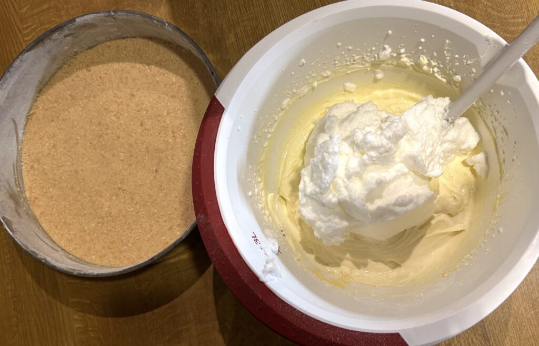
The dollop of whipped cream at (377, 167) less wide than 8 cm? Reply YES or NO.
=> NO
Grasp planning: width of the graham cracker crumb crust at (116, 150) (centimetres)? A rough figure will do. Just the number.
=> 22
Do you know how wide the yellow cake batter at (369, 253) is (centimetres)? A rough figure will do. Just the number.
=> 19
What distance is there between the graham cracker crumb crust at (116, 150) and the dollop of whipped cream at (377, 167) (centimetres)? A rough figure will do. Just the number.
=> 25
